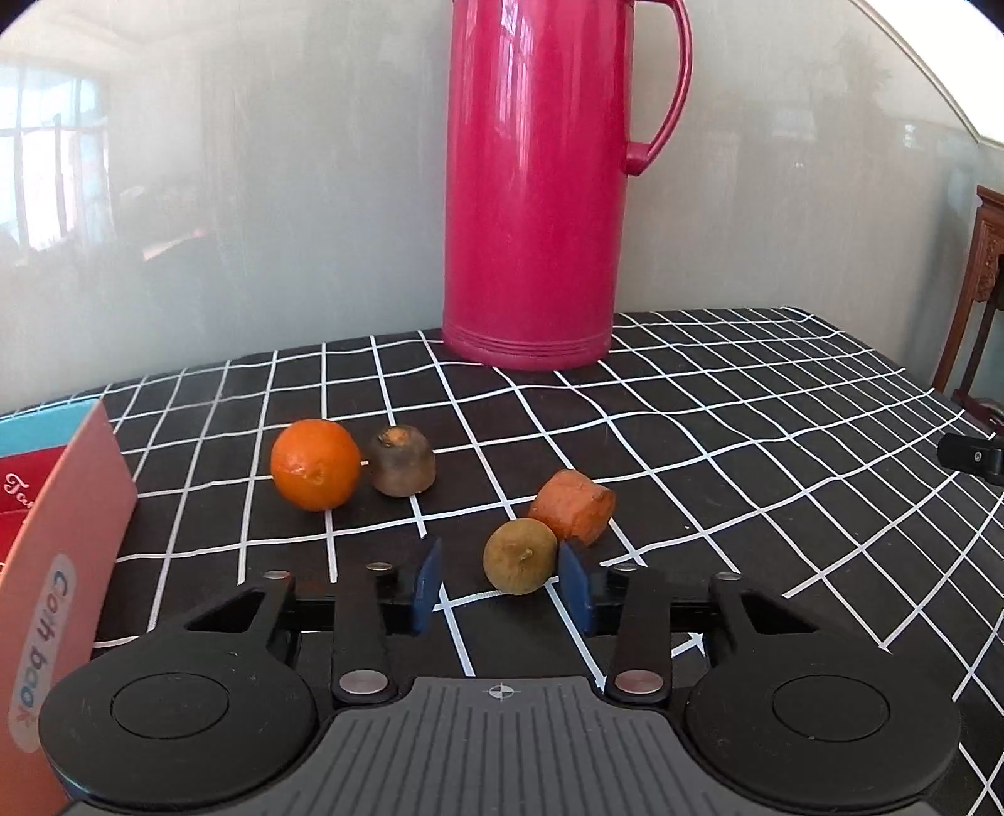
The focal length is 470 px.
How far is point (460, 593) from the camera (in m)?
0.165
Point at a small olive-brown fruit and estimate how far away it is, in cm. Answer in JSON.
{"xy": [520, 556], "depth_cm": 15.5}
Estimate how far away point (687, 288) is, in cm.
47.6
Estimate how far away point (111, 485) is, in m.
0.160
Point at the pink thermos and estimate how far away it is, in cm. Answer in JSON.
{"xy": [534, 187], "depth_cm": 26.5}
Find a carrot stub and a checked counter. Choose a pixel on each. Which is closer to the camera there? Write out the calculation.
Carrot stub: at (573, 505), depth: about 16.9 cm
Checked counter: at (721, 439), depth: about 25.6 cm
Compare the depths: 16.9 < 25.6
Closer: carrot stub
